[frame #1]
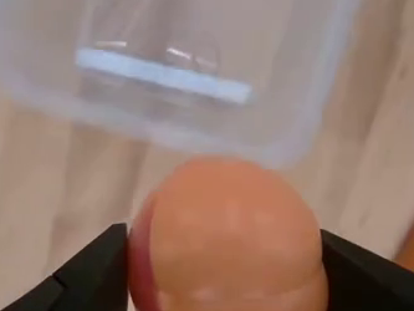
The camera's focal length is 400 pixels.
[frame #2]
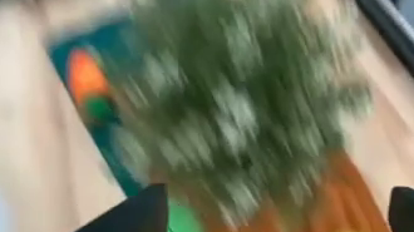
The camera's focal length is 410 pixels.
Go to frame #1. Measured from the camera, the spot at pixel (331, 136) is 26 cm away.
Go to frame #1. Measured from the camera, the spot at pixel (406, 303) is 7 cm away.
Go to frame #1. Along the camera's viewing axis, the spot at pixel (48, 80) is 26 cm out.
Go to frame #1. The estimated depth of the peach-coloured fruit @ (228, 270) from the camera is 8 cm.
